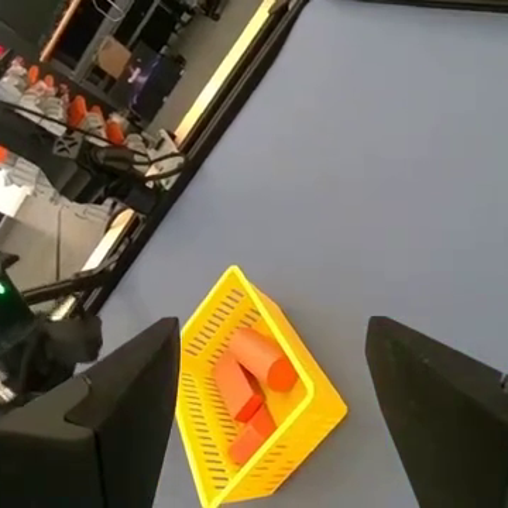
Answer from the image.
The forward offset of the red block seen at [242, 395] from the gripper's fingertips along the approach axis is 20.4 centimeters.
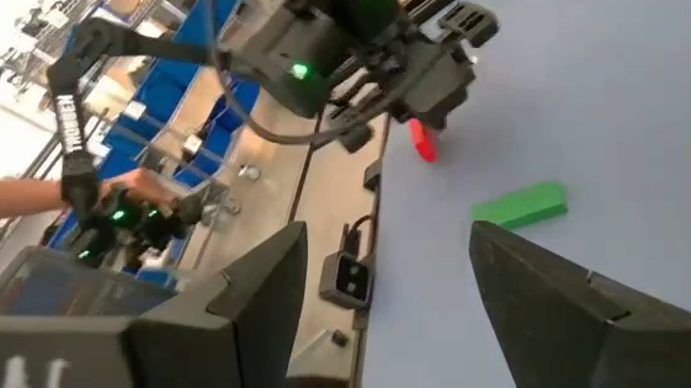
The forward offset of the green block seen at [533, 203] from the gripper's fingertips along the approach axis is 18.0 centimeters.
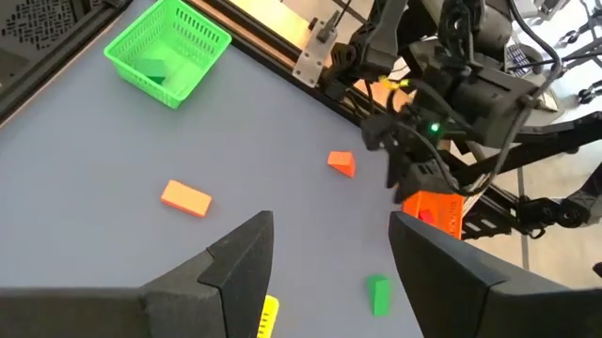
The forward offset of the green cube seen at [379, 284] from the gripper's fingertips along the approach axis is 31.6 centimeters.
